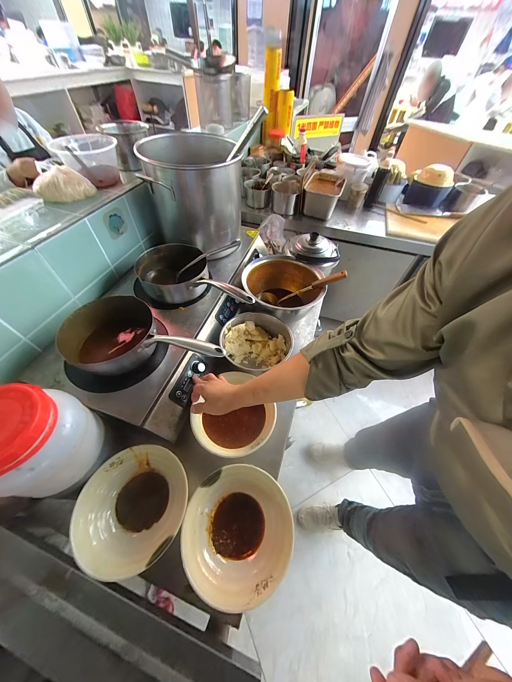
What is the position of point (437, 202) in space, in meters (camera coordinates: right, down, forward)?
(0.916, -0.699, 1.136)

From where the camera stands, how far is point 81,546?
38.5 cm

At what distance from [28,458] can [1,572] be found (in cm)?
22.5

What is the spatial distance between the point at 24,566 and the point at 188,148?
1.059 metres

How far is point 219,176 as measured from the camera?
61.6 centimetres

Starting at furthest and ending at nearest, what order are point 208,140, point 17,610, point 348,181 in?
point 348,181 → point 208,140 → point 17,610

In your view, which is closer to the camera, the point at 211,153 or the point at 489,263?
the point at 489,263

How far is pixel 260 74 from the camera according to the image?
1276 mm

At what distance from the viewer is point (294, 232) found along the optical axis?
1.167m

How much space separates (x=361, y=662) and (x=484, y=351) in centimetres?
131.7

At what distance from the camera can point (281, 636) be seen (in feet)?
2.677

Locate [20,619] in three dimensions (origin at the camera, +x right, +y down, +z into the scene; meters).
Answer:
(-0.366, 0.433, 0.350)

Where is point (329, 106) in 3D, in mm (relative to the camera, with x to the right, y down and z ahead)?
(545, -1734, 1659)

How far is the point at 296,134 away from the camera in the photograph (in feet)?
4.586

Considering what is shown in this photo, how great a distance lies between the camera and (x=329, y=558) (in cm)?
94.9

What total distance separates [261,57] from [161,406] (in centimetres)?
203.4

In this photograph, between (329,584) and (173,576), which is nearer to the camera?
(173,576)

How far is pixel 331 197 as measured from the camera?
1032 mm

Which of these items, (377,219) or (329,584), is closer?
(329,584)

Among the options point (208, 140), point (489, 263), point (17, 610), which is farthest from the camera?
point (208, 140)

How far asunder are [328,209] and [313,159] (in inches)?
15.64

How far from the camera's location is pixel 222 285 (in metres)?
0.567

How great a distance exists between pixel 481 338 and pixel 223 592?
21.12 inches
